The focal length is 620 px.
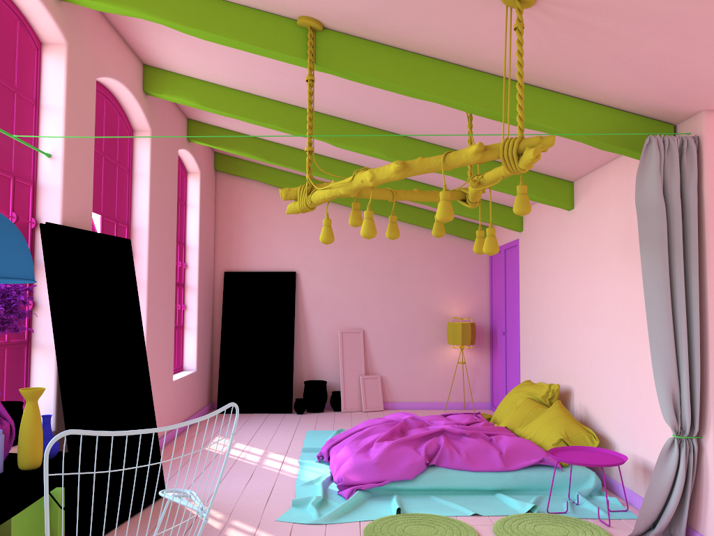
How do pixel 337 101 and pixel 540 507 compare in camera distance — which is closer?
pixel 540 507

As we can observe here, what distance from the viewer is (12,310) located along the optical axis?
122 inches

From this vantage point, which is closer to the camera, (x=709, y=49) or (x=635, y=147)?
(x=709, y=49)

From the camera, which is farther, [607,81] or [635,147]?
[635,147]

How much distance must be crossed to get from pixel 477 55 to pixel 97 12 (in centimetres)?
326

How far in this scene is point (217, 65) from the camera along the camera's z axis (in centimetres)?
584

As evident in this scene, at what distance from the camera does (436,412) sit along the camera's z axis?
382 inches

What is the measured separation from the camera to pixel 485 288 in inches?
397

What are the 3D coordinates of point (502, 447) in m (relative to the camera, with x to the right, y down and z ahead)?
(1.33, 1.57, 5.65)

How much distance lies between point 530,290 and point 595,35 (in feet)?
15.4

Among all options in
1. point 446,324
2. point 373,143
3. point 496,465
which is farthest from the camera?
point 446,324

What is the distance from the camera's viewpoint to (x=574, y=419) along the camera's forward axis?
5.89 m

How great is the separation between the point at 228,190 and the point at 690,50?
7.71 m

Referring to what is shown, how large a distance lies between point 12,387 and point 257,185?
6242 millimetres

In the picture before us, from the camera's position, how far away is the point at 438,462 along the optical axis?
5.48 meters

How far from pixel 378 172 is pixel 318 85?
7.74ft

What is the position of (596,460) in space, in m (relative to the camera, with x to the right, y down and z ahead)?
(1.87, 1.45, 4.82)

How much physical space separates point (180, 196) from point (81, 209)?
3.84 meters

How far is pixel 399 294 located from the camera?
10.0 m

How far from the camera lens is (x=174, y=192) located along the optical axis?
7.64m

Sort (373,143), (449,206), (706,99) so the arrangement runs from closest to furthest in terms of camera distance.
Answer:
(449,206) < (706,99) < (373,143)

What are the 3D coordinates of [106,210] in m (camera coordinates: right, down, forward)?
(-2.44, -0.63, 6.02)

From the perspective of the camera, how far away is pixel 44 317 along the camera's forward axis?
14.9 ft
